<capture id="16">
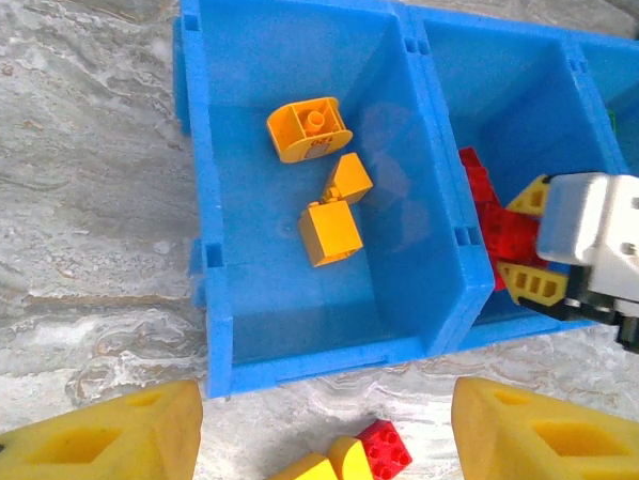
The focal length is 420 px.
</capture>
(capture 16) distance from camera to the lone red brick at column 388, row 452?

Somewhere near 29.0 cm.

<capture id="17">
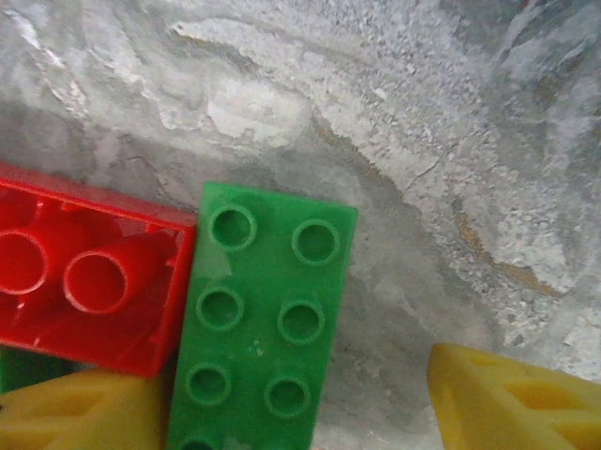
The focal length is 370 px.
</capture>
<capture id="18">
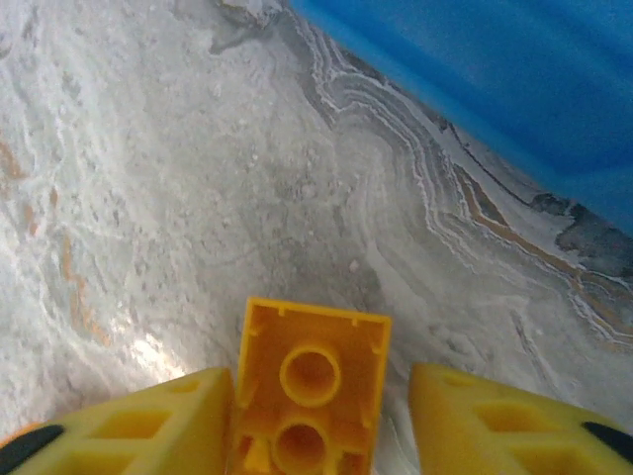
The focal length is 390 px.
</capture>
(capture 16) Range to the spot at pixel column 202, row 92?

Roughly 22.9 cm.

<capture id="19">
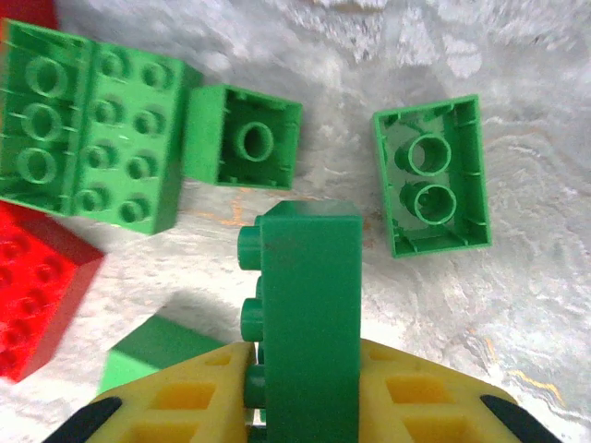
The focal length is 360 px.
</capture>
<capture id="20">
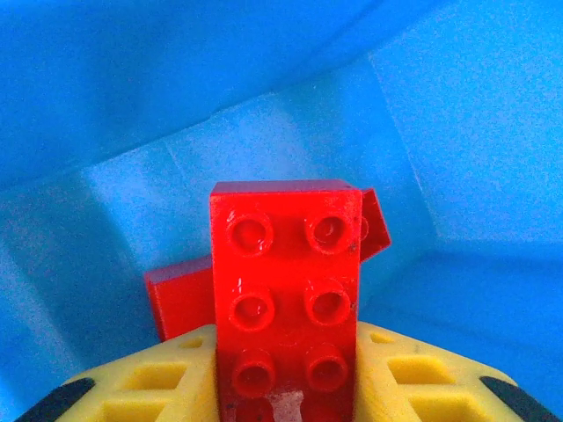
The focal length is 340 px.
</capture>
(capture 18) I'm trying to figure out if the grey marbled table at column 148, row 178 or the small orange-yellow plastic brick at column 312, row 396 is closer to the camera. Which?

the small orange-yellow plastic brick

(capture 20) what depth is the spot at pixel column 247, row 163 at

Looks like 16.7 cm.

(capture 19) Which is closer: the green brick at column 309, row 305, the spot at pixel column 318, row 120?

The green brick at column 309, row 305 is nearer the lens.

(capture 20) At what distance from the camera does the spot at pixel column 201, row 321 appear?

About 12.5 cm.

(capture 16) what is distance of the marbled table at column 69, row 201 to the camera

The depth is 29.1 cm.

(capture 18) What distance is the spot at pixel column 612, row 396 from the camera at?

About 10.3 cm.

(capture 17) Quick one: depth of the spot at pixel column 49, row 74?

Depth: 8.7 cm.

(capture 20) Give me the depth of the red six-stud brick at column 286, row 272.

I'd say 7.1 cm.

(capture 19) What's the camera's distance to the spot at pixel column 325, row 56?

Depth: 13.4 cm.

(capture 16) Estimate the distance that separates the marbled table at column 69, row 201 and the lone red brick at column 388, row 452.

Roughly 28.3 cm in a straight line.

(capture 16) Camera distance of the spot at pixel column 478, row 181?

35.0 cm from the camera.

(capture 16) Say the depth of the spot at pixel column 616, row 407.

About 38.5 cm from the camera.

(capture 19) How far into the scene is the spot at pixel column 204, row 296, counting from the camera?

Close to 15.5 cm.

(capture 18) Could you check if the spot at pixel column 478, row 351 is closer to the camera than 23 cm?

yes

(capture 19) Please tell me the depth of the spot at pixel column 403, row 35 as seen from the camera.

Looks like 13.0 cm.

